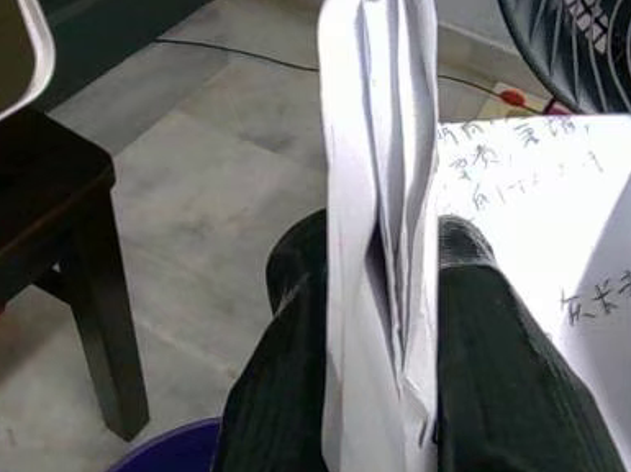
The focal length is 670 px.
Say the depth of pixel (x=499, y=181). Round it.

About 12 centimeters.

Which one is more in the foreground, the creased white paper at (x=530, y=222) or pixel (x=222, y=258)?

The creased white paper at (x=530, y=222).

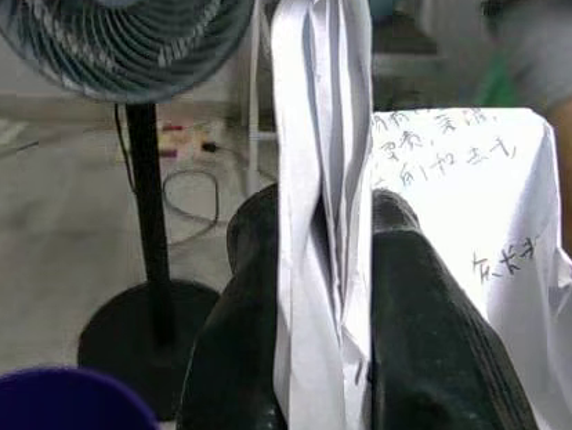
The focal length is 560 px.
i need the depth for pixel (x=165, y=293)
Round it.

About 92 centimeters.

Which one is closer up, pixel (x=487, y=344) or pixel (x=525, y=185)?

Pixel (x=487, y=344).

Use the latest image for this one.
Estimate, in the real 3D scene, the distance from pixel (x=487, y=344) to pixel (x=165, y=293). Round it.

About 90 centimeters.

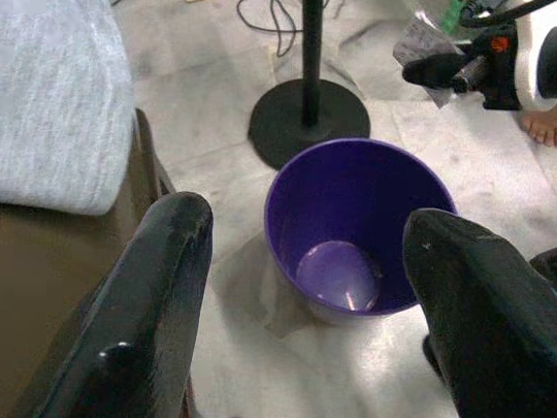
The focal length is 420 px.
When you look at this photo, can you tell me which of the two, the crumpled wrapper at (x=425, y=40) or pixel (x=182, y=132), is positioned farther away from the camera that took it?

Pixel (x=182, y=132).

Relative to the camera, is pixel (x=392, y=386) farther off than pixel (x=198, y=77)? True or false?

False.

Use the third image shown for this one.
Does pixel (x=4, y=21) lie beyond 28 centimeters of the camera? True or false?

False.

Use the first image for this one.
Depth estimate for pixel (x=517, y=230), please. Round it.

About 12 centimeters.

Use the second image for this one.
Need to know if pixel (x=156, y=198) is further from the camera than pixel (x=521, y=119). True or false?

True.

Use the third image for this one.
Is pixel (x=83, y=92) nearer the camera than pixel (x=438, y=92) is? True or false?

True.

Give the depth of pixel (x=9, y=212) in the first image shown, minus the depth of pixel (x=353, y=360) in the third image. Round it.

-34 centimeters.

